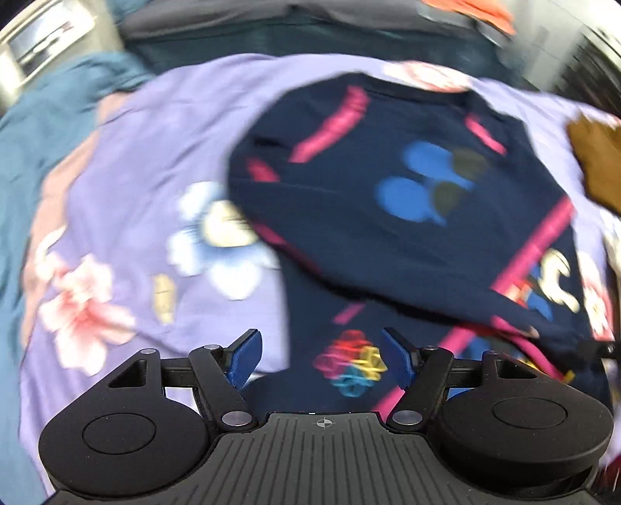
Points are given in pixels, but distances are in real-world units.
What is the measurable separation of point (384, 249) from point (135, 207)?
27.7 centimetres

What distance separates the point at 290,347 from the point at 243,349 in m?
0.125

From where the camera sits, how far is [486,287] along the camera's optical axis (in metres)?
0.254

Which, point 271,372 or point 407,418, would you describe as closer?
point 407,418

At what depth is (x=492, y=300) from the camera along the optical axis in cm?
24.4

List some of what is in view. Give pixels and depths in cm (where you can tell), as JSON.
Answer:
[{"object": "brown garment", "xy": [598, 163]}, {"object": "multicoloured emblem", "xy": [350, 363], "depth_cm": 22.6}]

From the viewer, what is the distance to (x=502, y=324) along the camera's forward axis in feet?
0.775

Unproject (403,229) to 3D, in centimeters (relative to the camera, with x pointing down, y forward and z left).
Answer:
(-3.7, 27.7, -8.4)

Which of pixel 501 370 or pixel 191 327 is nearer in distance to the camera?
pixel 501 370

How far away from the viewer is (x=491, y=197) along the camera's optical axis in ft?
0.980

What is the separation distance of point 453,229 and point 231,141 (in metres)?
0.275

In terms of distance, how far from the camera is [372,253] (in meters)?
0.265

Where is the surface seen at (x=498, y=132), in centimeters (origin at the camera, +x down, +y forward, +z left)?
(-20.2, 33.9, -26.9)

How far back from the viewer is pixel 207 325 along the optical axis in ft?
0.771

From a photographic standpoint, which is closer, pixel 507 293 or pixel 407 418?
pixel 407 418

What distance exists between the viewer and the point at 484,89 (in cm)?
39.8

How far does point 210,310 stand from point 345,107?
29.0 centimetres

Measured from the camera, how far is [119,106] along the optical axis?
1.078 feet
